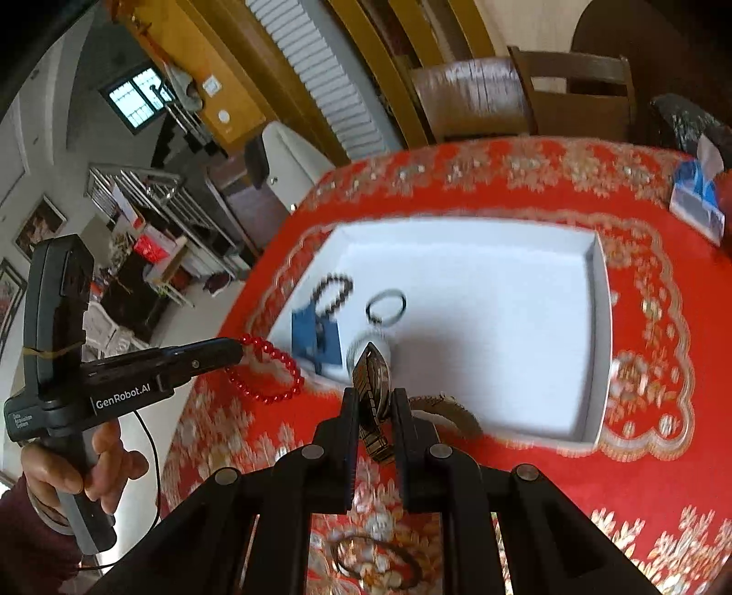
Input: Guess how far the tray near [595, 321] is from the lens. Use a full sentence.
Output: The tray near [595, 321] sits 8 inches from the camera.
Input: Is the distance from the camera to pixel [436, 290] greater than the distance to pixel [172, 296]? Return a boolean.
Output: false
Input: Which of the two, pixel [447, 213] or pixel [511, 285], is further from the camera? Use a full sentence.
Output: Of pixel [447, 213] and pixel [511, 285], the one sitting further away is pixel [447, 213].
